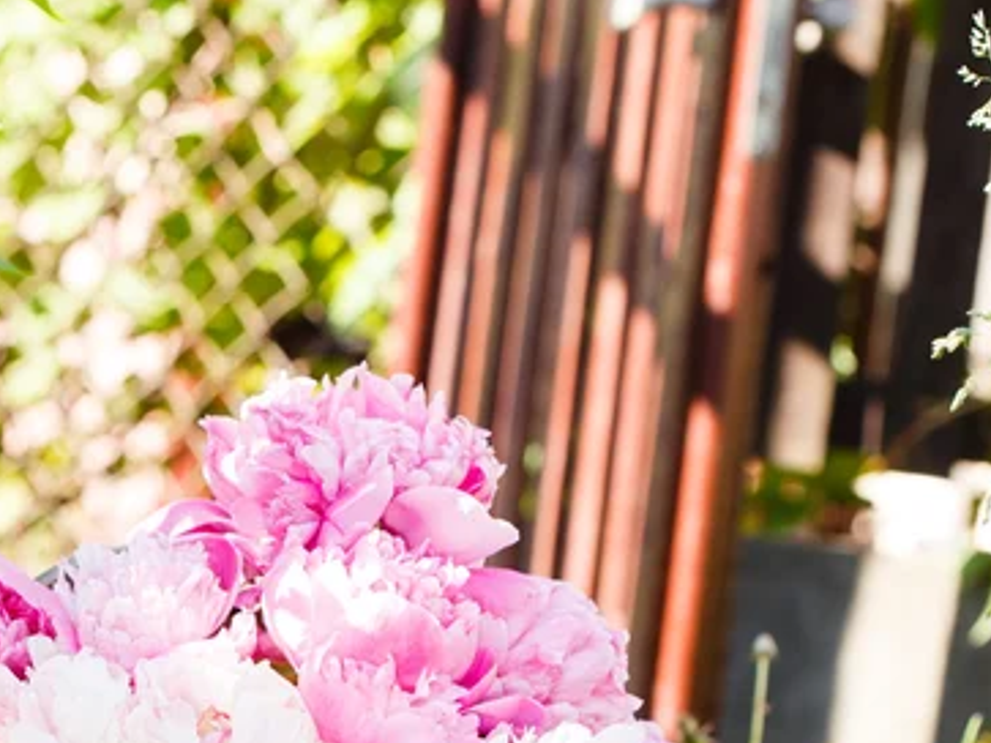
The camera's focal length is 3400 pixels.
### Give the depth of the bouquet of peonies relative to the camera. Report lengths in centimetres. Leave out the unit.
140

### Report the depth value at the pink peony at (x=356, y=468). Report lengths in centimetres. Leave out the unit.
149

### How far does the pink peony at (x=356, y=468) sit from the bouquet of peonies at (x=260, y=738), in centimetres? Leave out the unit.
16

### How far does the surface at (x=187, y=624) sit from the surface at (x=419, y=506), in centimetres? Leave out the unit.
12

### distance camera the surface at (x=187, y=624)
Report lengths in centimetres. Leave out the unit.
146

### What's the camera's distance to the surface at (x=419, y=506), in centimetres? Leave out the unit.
149

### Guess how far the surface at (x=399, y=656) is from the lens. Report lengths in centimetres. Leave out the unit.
145

